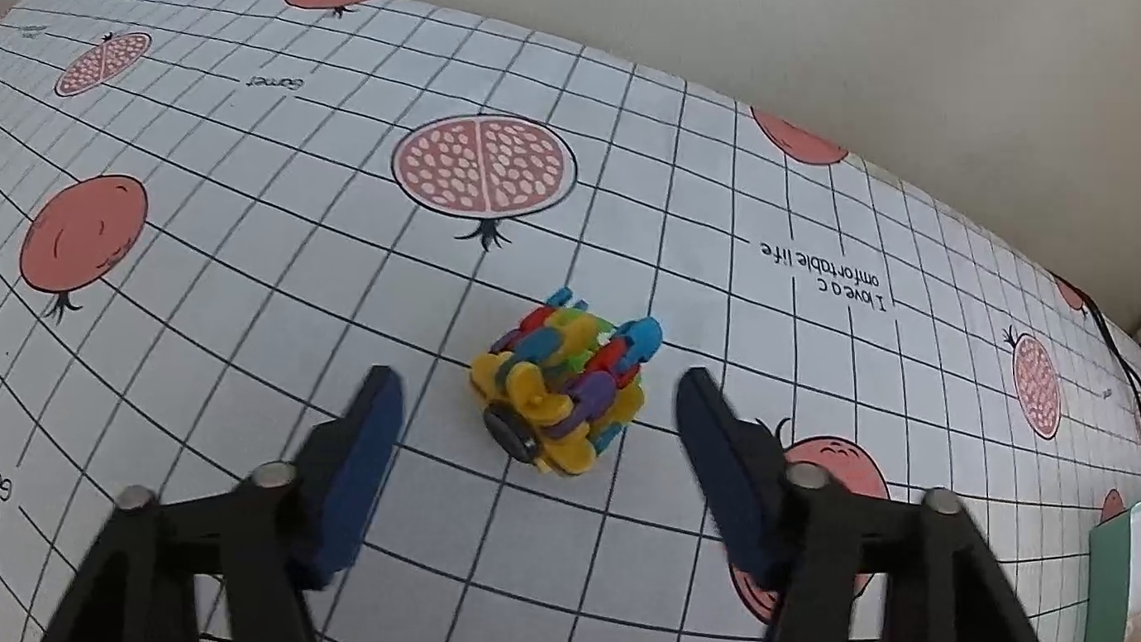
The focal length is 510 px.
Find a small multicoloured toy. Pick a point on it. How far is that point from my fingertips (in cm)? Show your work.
Where the fingertips would meet: pixel (534, 378), depth ≈ 13.1 cm
Small multicoloured toy: pixel (558, 387), depth ≈ 10.8 cm
Ahead = object depth − fingertip depth = 10.8 − 13.1 = -2.3 cm
Right of the fingertips ≈ 0.5 cm
Down from the fingertips ≈ -0.4 cm
Straight-line distance = √(ahead² + right² + down²) = √((-2.3)² + 0.5² + (-0.4)²) = 2.4 cm
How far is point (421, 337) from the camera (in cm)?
14.8
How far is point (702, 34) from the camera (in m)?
0.31
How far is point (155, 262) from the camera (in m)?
0.14
